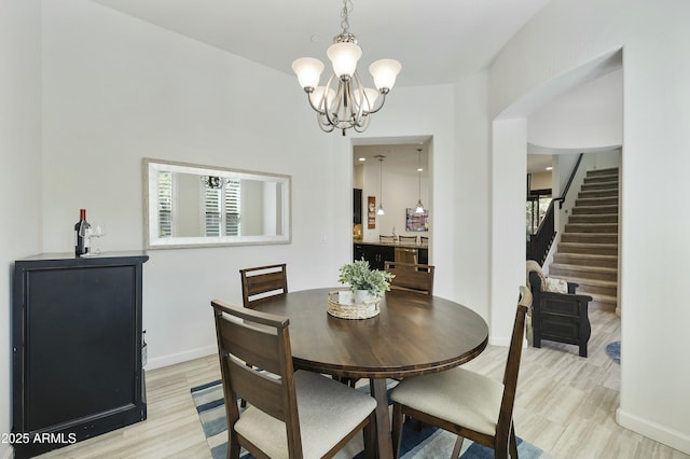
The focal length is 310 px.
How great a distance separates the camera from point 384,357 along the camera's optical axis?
48.6 inches

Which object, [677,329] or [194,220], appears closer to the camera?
[677,329]

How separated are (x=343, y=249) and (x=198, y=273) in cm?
172

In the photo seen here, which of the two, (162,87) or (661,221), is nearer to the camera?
(661,221)

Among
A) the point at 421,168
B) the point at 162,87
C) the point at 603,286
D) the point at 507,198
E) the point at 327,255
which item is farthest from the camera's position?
the point at 421,168

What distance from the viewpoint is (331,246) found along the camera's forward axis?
155 inches

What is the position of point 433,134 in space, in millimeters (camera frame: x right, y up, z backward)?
(1077, 1155, -3764)

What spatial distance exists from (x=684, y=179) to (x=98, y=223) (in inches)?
153

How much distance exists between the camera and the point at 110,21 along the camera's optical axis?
8.17ft

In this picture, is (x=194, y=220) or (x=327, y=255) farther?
(x=327, y=255)

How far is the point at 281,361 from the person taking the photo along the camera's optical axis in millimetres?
1027

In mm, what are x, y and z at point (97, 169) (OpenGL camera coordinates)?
(-1936, 468, -2432)

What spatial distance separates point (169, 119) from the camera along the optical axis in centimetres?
276

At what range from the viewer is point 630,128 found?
1.95 meters

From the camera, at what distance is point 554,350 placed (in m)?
3.20

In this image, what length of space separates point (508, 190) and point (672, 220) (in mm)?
1516

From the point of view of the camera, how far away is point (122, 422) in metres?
1.93

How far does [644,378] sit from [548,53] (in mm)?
2363

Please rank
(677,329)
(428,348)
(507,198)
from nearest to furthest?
(428,348) → (677,329) → (507,198)

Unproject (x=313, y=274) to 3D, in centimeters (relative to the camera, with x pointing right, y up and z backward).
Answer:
(-39, -54, -378)

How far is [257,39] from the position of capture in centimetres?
288

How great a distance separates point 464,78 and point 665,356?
3100 mm

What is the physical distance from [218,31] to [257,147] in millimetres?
1054
